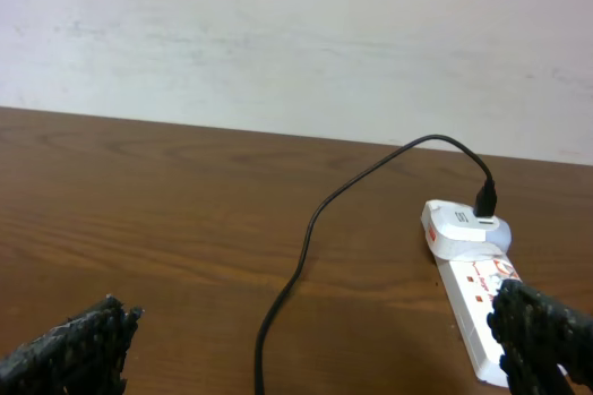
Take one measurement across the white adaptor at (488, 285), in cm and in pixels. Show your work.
Physical span ≈ 6.6 cm
Endpoints: (449, 300), (517, 275)
Apparent span = √((517 − 449)² + (300 − 275)²) = 72 px
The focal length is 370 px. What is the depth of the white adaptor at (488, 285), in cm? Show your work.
Distance from the camera = focal length × physical span ÷ apparent span = 370 × 6.6 ÷ 72 = 33.9 cm
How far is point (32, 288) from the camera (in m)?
0.308
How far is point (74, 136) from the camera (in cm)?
56.5
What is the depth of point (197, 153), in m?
0.544
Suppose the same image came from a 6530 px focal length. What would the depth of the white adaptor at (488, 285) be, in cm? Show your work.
Distance from the camera = focal length × physical span ÷ apparent span = 6530 × 6.6 ÷ 72 = 598.6 cm
